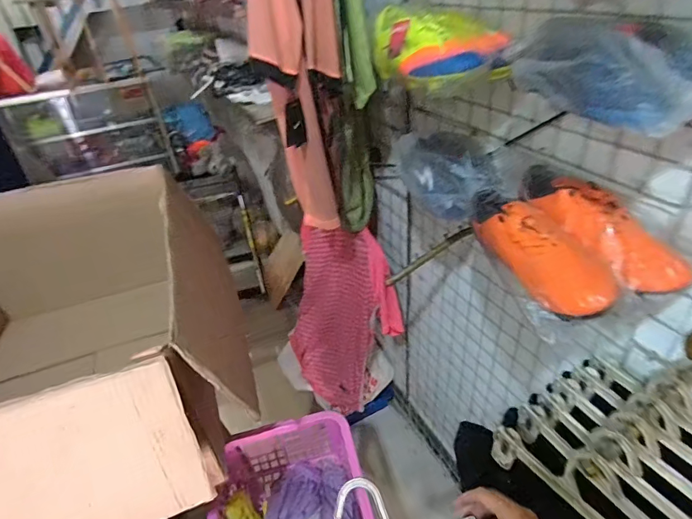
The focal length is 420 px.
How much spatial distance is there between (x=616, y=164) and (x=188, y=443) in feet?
2.308

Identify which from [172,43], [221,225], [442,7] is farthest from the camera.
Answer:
[221,225]

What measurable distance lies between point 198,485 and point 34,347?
56.4cm

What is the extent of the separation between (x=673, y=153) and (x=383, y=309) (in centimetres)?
77.4

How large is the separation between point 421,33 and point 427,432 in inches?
52.26

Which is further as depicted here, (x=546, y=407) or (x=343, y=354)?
(x=343, y=354)

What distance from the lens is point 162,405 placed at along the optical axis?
537mm

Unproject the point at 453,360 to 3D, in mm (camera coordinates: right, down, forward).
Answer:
(306, 287, 1181)

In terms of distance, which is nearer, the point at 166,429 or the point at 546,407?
the point at 166,429

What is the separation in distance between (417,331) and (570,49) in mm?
1000

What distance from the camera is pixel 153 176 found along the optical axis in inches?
39.11

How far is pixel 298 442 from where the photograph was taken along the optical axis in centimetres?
98.4

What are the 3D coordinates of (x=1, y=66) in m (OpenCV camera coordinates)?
(-1.777, -0.999, 2.150)

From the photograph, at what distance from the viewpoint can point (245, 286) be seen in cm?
219.9

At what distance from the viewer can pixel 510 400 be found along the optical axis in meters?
0.976

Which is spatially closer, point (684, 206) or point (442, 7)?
point (684, 206)

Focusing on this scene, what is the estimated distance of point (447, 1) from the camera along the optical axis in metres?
0.766

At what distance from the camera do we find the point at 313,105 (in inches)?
31.63

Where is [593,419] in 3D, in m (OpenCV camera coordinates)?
(0.348, 0.225, 0.586)

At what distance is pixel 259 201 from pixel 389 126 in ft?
5.828

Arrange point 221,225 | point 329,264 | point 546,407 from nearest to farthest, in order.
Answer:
point 546,407
point 329,264
point 221,225

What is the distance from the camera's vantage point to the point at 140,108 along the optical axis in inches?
95.46

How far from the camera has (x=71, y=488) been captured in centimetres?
54.4
